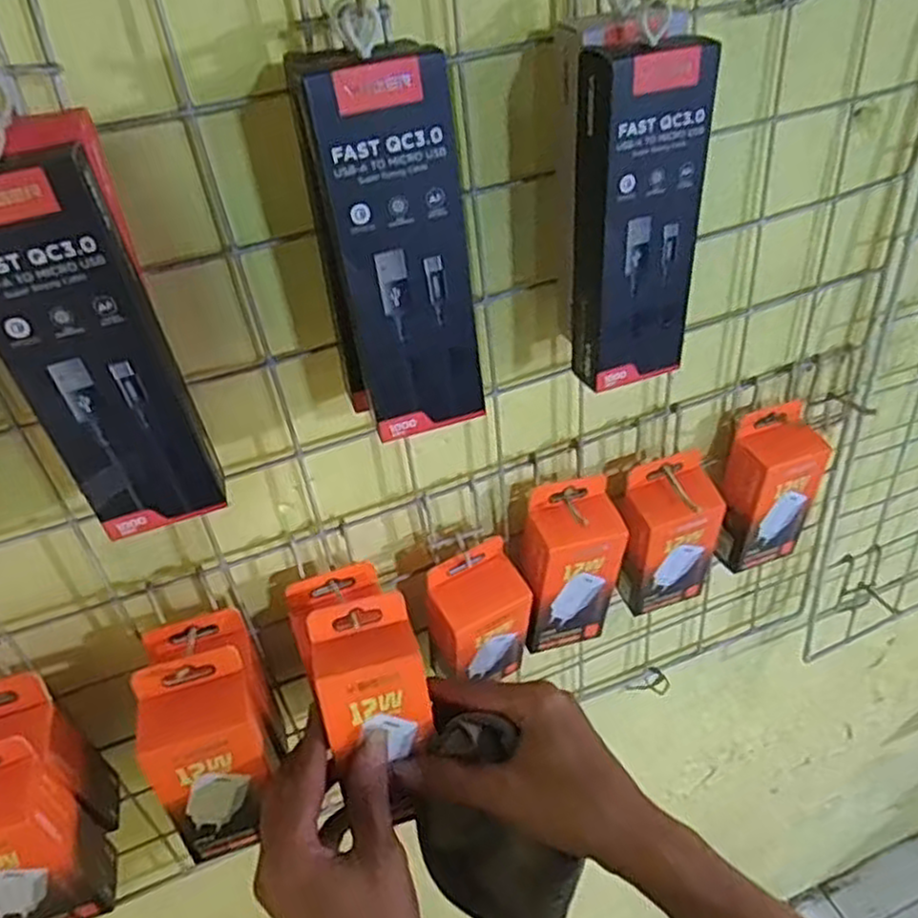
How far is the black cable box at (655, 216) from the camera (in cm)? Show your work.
Edges: (650, 45), (637, 382)
Actual size ≈ 15.6 cm
Size in pixels = √((650 - 637)² + (382 - 45)²) = 337 px
Focal length ≈ 740 px
Depth = focal length · actual size / size in pixels = 740 · 15.6 / 337 = 34.3 cm
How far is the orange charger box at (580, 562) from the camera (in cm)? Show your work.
Edges: (568, 480), (584, 641)
Actual size ≈ 10.9 cm
Size in pixels = √((584 - 568)² + (641 - 480)²) = 162 px
Depth = focal length · actual size / size in pixels = 740 · 10.9 / 162 = 49.8 cm
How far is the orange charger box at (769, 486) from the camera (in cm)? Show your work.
Edges: (797, 399), (742, 571)
Actual size ≈ 13.3 cm
Size in pixels = √((797 - 742)² + (571 - 399)²) = 181 px
Depth = focal length · actual size / size in pixels = 740 · 13.3 / 181 = 54.4 cm
